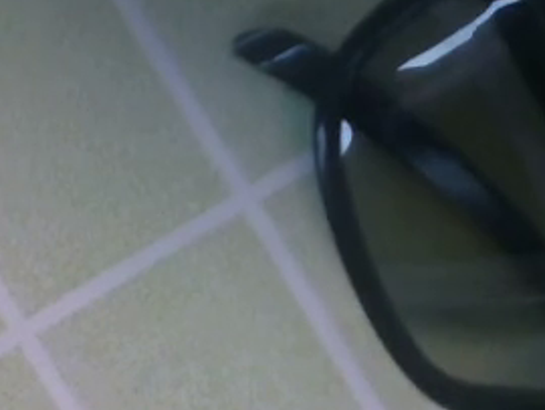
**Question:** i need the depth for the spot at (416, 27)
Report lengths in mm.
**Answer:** Estimated at 183 mm.

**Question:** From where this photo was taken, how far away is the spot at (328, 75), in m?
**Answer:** Its depth is about 0.184 m.

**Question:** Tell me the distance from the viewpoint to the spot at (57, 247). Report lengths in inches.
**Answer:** Approximately 7.4 in.

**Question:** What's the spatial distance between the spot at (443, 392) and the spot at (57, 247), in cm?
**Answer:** About 6.3 cm apart.

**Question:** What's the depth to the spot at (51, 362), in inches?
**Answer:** 7.4 in.

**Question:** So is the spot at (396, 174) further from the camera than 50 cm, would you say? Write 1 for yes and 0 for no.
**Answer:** 0

